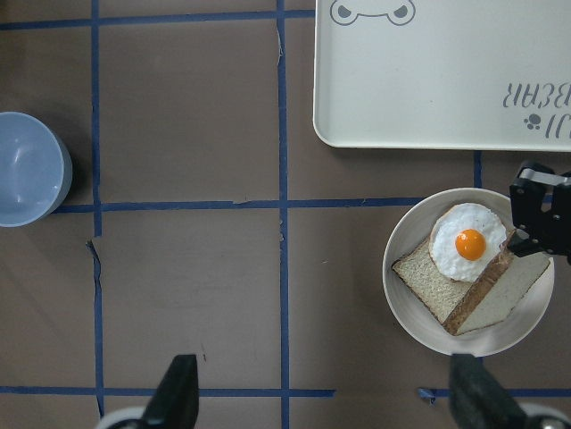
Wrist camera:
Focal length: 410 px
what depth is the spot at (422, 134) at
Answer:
512 mm.
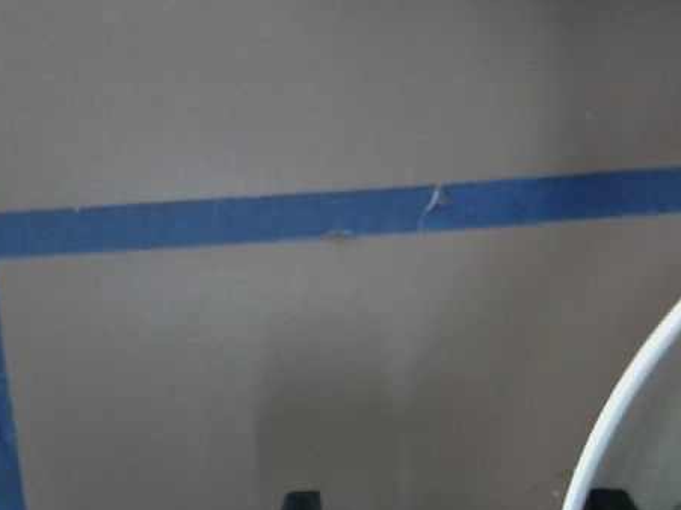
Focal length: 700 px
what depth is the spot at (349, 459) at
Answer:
157 mm.
